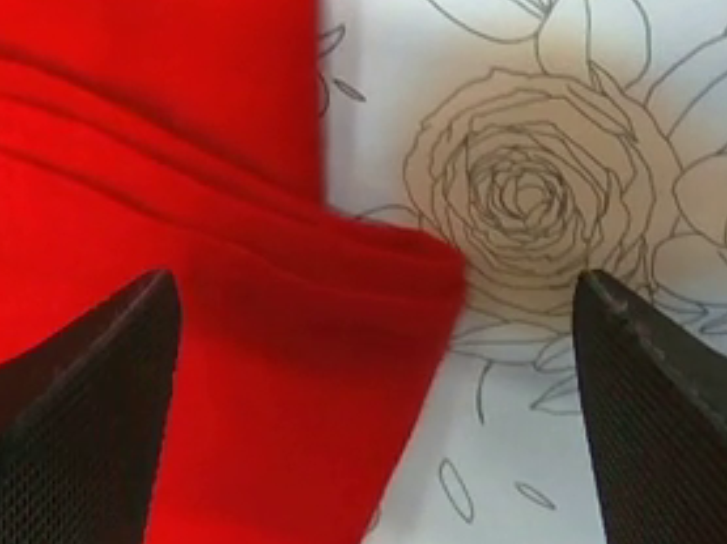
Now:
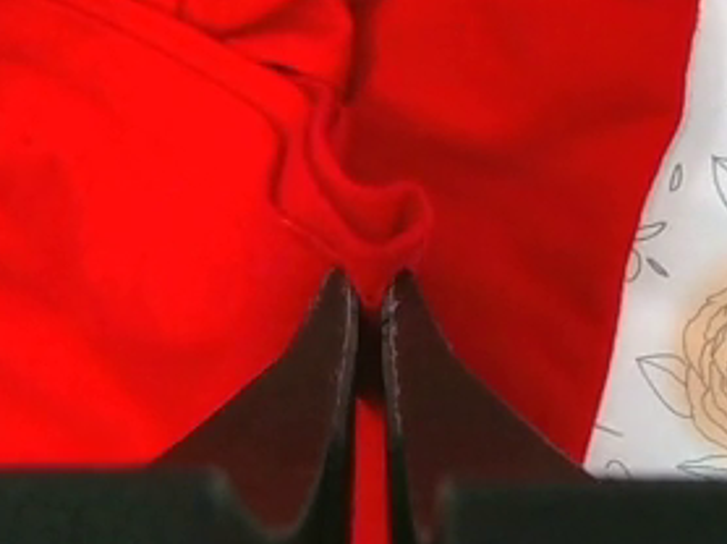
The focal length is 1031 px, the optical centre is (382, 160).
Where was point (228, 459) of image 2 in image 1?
on the gripper
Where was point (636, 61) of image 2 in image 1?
out of view
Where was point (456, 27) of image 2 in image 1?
out of view
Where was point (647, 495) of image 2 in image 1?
on the gripper
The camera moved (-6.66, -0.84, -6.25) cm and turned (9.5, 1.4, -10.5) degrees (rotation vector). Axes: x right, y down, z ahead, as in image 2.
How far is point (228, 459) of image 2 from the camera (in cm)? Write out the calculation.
Match in image 1: it moves with the camera, so can't triangulate
Depth ≈ 8.1 cm
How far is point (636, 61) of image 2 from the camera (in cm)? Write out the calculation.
Match in image 1: out of view, so can't triangulate
Depth ≈ 20.3 cm
